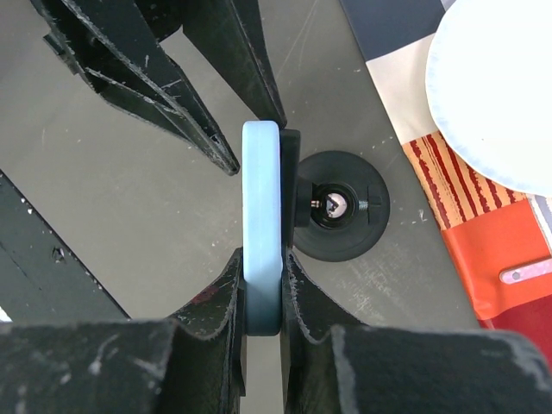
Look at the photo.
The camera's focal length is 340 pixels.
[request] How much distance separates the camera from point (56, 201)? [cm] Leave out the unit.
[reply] 40.8
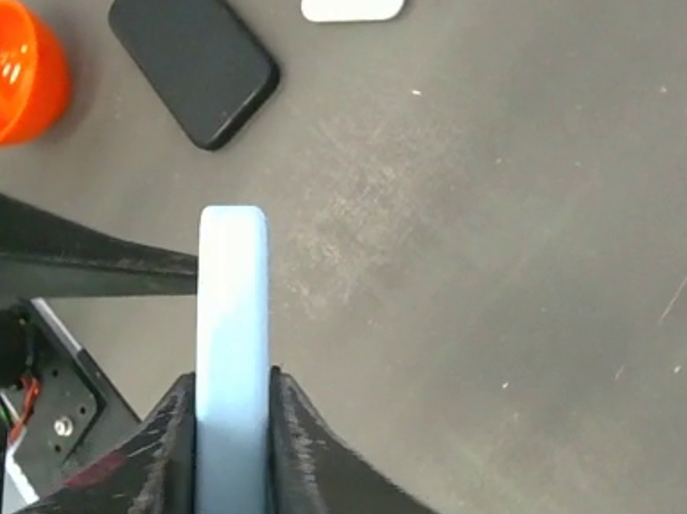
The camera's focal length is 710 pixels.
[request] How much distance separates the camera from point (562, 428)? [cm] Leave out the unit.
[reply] 36.1
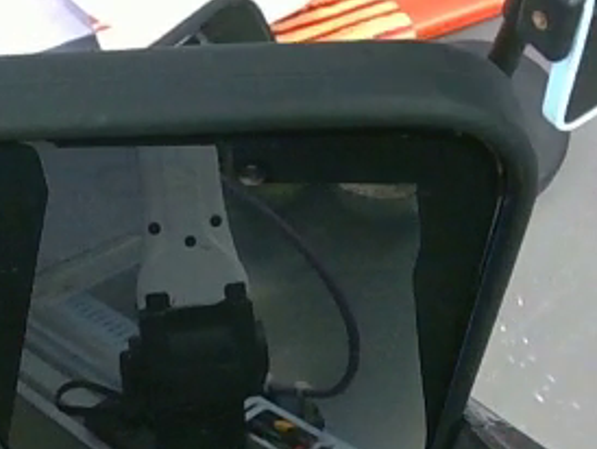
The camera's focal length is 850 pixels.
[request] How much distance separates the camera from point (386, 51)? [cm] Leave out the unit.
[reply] 8.7
